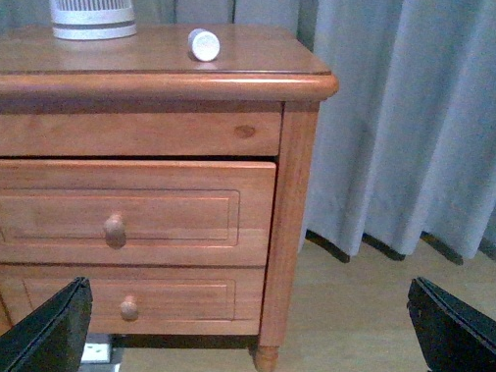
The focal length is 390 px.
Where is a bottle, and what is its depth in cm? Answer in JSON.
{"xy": [203, 44], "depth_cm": 41.6}
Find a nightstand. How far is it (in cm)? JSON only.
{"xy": [299, 161], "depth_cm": 44.1}
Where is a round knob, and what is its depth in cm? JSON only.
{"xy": [115, 228], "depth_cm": 47.2}
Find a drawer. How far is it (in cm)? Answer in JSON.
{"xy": [197, 211], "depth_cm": 46.6}
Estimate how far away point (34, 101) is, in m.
0.407
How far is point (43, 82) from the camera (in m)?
0.389
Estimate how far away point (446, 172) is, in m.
0.821
